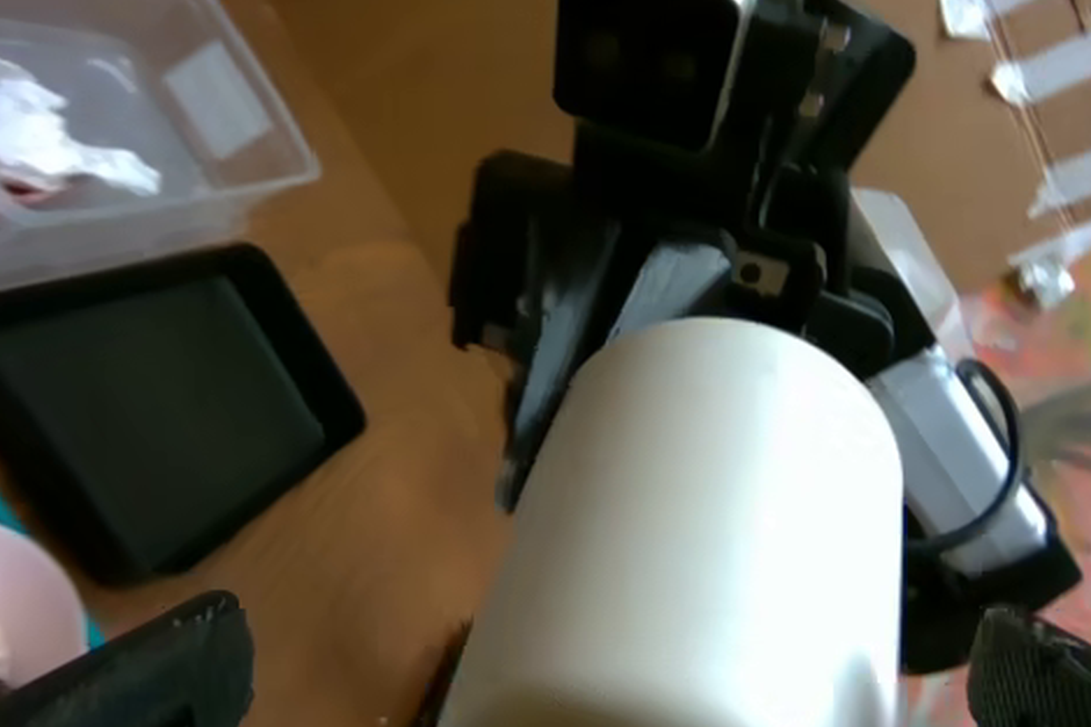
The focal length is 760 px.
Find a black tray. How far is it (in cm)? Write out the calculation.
Position in the image: (149, 407)
Edges: (79, 279), (244, 524)
Size in pixels = sqrt((244 - 79)**2 + (524 - 279)**2) = 295 px
Actual size ~ 19.5 cm
Depth = focal length * actual size / size in pixels = 760 * 19.5 / 295 = 50.2 cm
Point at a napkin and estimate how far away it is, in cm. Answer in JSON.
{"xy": [8, 108], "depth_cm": 45.7}
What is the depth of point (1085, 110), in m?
0.863
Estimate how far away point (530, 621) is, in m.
0.092
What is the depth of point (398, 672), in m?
0.611
